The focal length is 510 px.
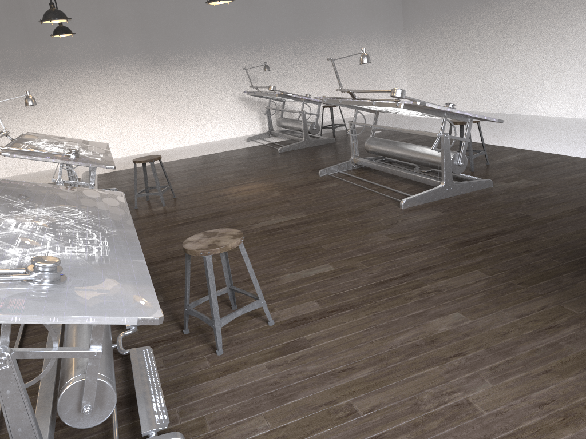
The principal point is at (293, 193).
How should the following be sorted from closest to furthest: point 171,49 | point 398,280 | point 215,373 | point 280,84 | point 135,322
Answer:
point 135,322, point 215,373, point 398,280, point 171,49, point 280,84

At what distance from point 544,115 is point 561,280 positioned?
6.15 m

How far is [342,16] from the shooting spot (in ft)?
34.7

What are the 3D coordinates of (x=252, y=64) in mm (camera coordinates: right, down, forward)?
(-803, -2552, 10081)

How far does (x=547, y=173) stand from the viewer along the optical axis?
4.88 meters

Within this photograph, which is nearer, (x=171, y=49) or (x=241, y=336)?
(x=241, y=336)

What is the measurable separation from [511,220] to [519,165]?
1757 millimetres

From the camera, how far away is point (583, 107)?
7.43m

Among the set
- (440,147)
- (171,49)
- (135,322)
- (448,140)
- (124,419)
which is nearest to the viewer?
(135,322)

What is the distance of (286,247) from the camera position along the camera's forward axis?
150 inches

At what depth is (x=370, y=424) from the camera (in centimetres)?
189

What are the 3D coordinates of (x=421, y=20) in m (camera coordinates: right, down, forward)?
(2.66, -3.57, 10.51)

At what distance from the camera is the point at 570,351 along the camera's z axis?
218cm

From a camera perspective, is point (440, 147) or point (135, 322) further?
point (440, 147)

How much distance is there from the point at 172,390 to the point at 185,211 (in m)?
3.03

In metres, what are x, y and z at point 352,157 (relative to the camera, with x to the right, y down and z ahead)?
(0.71, -0.42, 6.03)

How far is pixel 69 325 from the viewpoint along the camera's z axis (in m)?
2.24

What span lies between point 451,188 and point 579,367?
2569 mm

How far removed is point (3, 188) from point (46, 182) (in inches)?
214

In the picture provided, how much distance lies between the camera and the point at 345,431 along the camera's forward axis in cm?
188

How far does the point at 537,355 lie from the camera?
85.7 inches

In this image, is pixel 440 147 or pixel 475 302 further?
pixel 440 147

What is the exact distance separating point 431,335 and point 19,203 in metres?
2.20
